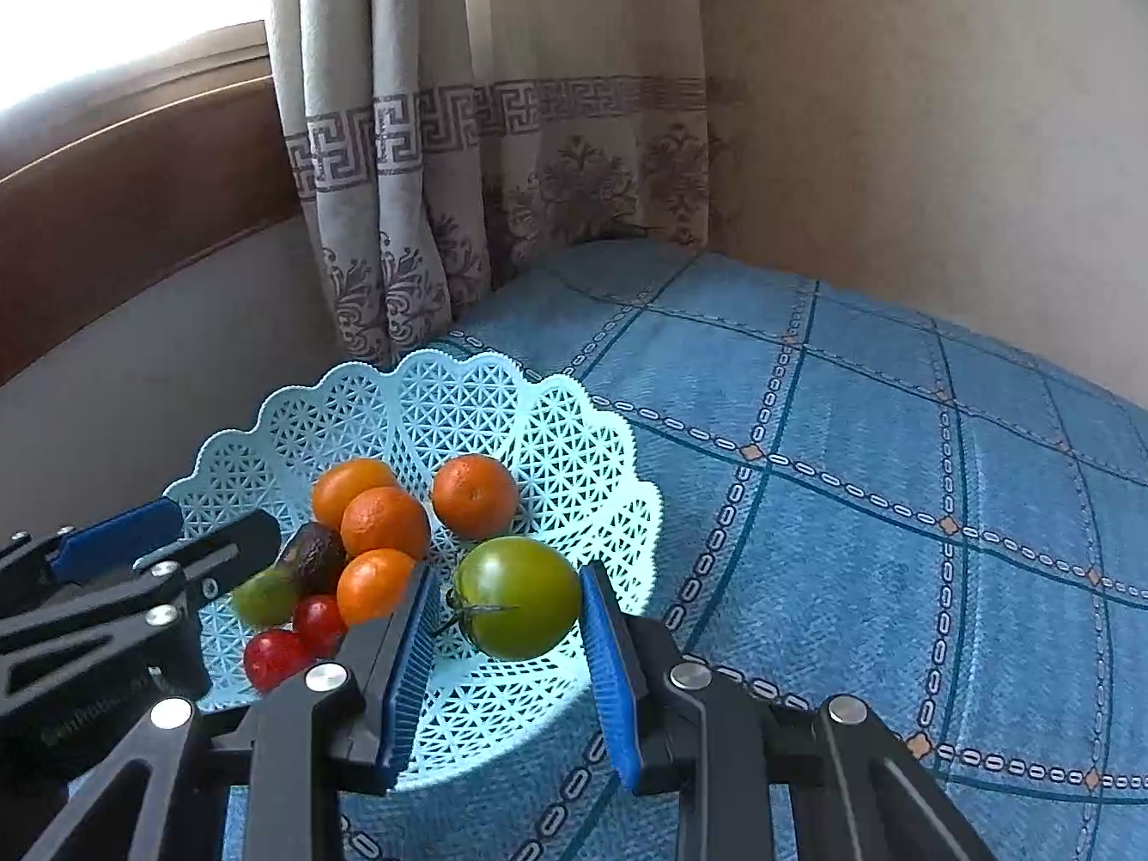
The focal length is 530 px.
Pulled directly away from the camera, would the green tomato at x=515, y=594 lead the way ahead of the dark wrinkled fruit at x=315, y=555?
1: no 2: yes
1
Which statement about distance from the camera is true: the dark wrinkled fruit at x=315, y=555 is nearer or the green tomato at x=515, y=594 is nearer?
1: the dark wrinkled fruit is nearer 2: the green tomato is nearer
2
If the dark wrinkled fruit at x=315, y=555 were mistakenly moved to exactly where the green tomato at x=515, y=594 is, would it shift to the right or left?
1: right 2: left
1
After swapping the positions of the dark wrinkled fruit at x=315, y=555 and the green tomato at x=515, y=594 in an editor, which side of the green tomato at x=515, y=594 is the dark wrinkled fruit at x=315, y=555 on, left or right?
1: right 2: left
1
